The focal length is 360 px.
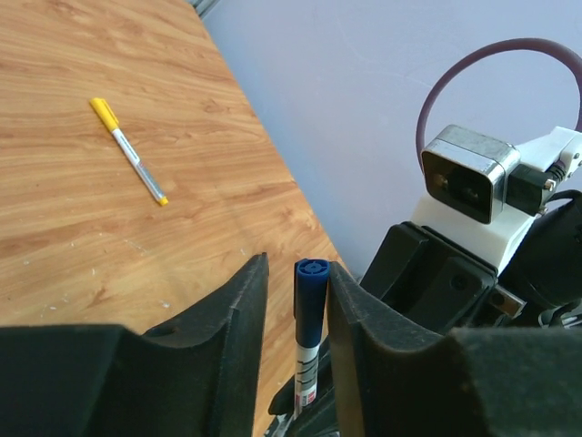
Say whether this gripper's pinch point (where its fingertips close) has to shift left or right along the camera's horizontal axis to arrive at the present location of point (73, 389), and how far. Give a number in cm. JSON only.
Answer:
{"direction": "left", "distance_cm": 1.9}

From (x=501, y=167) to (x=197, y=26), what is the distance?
751mm

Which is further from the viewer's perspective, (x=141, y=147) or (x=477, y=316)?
(x=141, y=147)

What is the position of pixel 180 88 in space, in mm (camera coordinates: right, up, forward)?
(-186, 213, 567)

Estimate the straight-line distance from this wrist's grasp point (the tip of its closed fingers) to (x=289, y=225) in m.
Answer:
0.492

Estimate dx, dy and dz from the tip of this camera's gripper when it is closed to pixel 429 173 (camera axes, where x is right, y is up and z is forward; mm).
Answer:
(73, 45, 43)

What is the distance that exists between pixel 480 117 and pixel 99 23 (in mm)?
636

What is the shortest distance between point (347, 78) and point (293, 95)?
0.409 ft

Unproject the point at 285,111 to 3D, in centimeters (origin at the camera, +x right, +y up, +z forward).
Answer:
(-2.6, 24.6, 79.2)

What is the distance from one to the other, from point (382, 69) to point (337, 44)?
10.9 cm

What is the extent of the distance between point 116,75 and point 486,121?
0.612m

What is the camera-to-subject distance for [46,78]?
36.4cm

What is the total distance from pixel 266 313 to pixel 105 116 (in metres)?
0.305

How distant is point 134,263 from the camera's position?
34.3cm

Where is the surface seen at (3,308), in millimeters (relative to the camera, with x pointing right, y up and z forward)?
(-203, -60, 242)

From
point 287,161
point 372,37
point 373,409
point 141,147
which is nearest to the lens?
point 373,409

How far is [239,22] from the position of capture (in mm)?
796

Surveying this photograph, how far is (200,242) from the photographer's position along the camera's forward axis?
0.433 meters

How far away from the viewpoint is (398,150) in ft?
2.354

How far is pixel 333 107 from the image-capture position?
750mm

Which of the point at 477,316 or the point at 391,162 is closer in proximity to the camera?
the point at 477,316

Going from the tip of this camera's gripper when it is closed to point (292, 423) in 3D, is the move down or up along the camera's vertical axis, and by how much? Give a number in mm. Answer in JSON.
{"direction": "down", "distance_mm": 78}

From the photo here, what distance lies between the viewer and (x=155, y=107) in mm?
489

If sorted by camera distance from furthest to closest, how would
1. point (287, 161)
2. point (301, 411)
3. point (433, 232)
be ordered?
point (287, 161), point (433, 232), point (301, 411)

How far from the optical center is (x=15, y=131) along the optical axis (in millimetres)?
311

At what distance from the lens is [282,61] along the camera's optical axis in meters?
0.774

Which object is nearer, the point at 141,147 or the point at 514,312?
the point at 514,312
